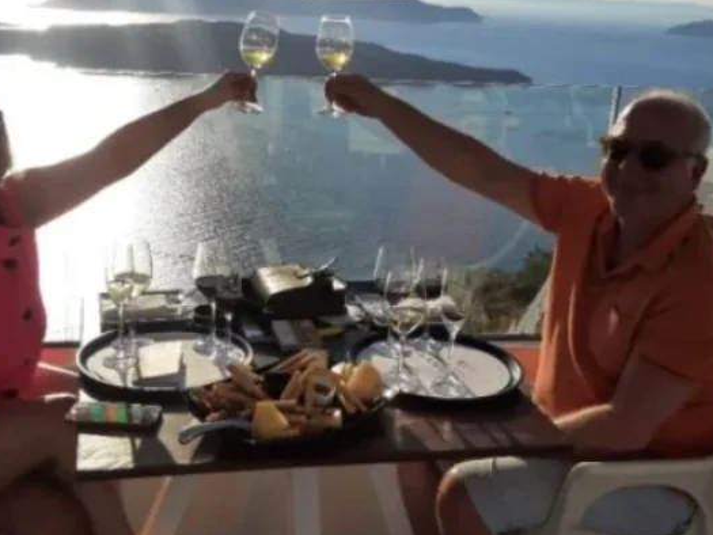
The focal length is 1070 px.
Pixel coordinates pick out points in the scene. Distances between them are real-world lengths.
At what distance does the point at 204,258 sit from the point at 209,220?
23.3 inches

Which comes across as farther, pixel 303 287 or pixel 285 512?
pixel 285 512

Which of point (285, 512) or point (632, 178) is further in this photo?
point (285, 512)

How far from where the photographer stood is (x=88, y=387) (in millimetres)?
1869

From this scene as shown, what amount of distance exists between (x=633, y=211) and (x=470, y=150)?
46 centimetres

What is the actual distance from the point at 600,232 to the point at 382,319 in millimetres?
488

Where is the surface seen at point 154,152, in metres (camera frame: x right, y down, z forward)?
(-0.44, -0.25, 2.30)

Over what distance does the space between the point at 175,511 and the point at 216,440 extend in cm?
51

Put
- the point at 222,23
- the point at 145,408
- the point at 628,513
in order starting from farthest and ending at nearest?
the point at 222,23
the point at 628,513
the point at 145,408

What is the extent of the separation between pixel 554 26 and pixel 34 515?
2104 millimetres

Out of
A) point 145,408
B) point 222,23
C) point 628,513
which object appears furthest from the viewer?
point 222,23

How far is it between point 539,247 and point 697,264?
120 centimetres

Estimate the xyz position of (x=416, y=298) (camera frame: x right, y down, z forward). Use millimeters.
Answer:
(118, 60, 2131)

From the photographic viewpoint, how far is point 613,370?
2177 mm

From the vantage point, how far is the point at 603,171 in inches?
86.9

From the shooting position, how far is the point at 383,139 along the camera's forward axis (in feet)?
10.1

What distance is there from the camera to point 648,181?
2112 millimetres

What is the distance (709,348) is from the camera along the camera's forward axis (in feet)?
6.63

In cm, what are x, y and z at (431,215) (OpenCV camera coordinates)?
(22, -15, 316)

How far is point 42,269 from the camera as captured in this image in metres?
2.74

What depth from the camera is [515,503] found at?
2118 mm

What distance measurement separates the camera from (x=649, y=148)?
6.90 feet

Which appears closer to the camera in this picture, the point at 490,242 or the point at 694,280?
the point at 694,280
